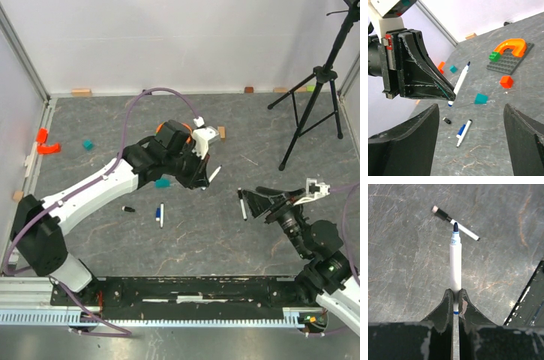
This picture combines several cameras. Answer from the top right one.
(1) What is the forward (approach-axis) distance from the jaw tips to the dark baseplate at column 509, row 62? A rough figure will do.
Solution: 30 centimeters
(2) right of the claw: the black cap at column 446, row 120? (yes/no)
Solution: no
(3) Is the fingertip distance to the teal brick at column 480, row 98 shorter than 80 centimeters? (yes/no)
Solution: yes
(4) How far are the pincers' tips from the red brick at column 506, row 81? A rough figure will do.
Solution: 31 centimeters
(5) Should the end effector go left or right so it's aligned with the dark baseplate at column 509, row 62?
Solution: right
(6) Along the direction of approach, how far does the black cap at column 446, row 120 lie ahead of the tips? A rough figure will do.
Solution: 17 centimeters
